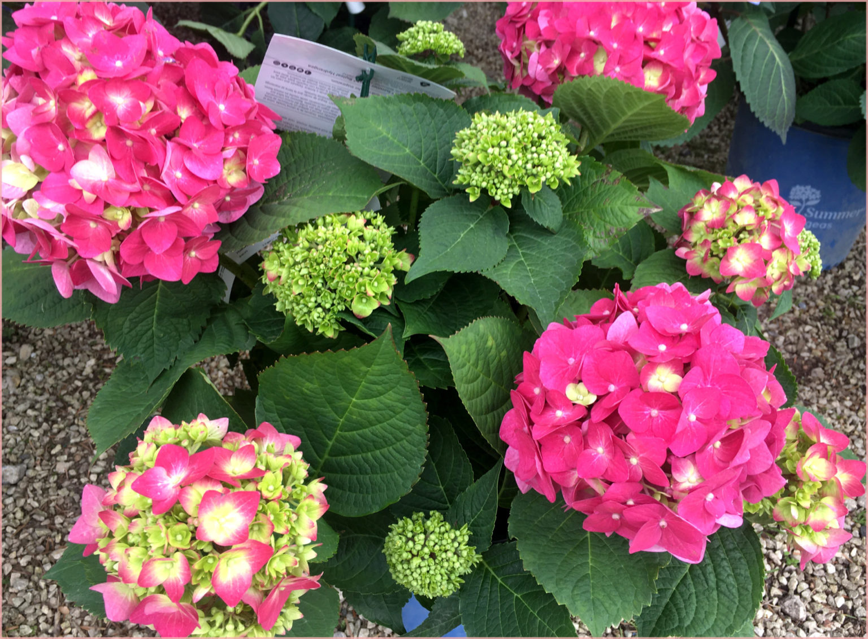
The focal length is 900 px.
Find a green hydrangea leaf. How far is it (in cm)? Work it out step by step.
Location: (351, 420)
Opposite edges: (298, 357), (409, 490)
Apparent size = √((409 − 298)² + (490 − 357)²) = 173 px
Physical size ≈ 9.6 cm
Depth = focal length × physical size ÷ apparent size = 900 × 9.6 ÷ 173 = 49.9 cm
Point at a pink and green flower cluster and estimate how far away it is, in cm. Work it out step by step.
Location: (649, 419)
Opposite edges: (518, 385), (778, 453)
Apparent size = √((778 − 518)² + (453 − 385)²) = 269 px
Physical size ≈ 13.0 cm
Depth = focal length × physical size ÷ apparent size = 900 × 13.0 ÷ 269 = 43.5 cm
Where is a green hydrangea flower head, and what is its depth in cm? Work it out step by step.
Location: (333, 268)
Opposite edges: (265, 291), (404, 252)
Apparent size = √((404 − 265)² + (291 − 252)²) = 144 px
Physical size ≈ 7.9 cm
Depth = focal length × physical size ÷ apparent size = 900 × 7.9 ÷ 144 = 49.4 cm
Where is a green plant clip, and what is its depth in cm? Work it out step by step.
Location: (369, 73)
Opposite edges: (363, 97), (366, 43)
Apparent size = √((366 − 363)² + (97 − 43)²) = 54 px
Physical size ≈ 3.3 cm
Depth = focal length × physical size ÷ apparent size = 900 × 3.3 ÷ 54 = 55.0 cm
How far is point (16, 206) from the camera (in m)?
0.46
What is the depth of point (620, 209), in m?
0.52
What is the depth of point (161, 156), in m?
0.45
